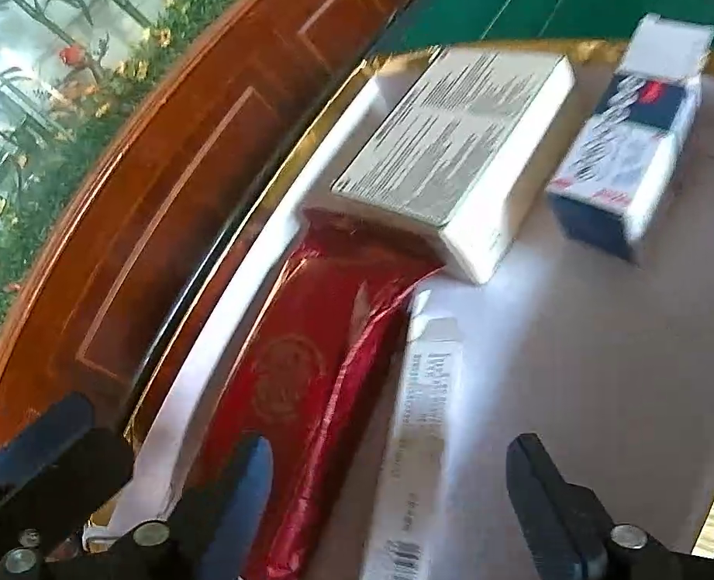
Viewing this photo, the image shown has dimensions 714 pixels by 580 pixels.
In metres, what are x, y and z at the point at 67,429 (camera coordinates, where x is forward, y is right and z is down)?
(0.176, -0.129, 0.059)

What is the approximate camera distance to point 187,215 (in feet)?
3.11

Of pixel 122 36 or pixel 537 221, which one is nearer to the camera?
pixel 537 221

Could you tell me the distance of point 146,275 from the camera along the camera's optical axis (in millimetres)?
905

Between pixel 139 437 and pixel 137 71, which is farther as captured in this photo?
pixel 137 71

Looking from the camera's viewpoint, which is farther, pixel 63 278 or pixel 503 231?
pixel 63 278

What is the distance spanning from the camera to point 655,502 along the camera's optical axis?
112 millimetres

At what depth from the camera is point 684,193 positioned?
0.508 ft

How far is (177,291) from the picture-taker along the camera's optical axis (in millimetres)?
965

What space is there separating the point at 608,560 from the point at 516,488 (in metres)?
0.03

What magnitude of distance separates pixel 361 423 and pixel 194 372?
104 millimetres

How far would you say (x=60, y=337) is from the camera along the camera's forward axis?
786mm

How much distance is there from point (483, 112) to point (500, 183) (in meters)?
0.03

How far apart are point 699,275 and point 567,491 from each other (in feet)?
0.35

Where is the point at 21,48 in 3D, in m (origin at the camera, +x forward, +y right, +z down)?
(0.681, -0.672, -0.487)

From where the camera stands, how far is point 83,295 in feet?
2.66

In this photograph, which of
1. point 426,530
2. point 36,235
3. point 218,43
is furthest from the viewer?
point 218,43

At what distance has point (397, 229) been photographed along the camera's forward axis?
0.19 meters

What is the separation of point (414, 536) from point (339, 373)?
6.9 centimetres

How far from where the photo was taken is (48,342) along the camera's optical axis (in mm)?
769

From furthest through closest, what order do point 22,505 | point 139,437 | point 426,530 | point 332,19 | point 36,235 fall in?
point 332,19 → point 36,235 → point 139,437 → point 426,530 → point 22,505

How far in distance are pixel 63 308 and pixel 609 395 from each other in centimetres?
91.0

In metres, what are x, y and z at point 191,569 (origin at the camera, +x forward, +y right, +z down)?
(0.068, -0.029, 0.047)
